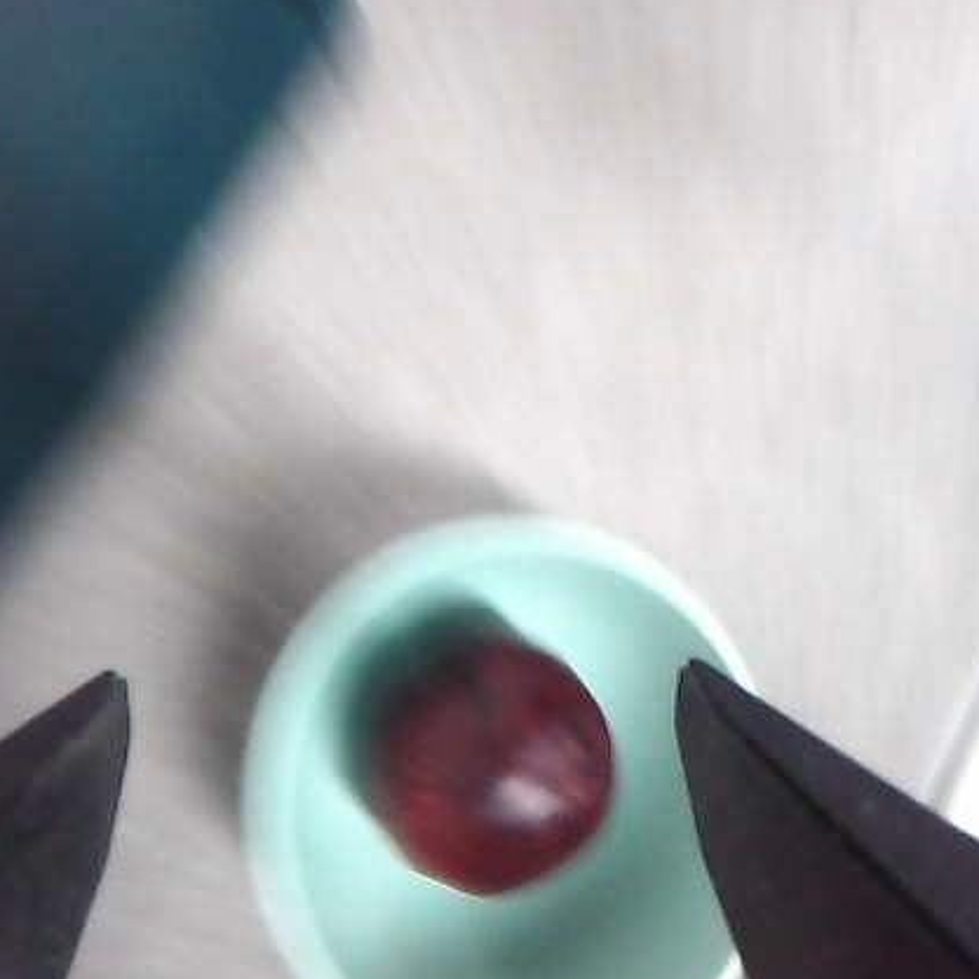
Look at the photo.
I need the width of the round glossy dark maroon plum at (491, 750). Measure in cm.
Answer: Approximately 6 centimeters
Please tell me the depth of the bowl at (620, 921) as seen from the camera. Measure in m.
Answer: Approximately 0.28 meters
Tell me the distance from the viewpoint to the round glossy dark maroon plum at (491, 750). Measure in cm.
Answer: Approximately 24 centimeters
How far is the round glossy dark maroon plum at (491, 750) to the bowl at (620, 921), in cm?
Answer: Approximately 7 centimeters
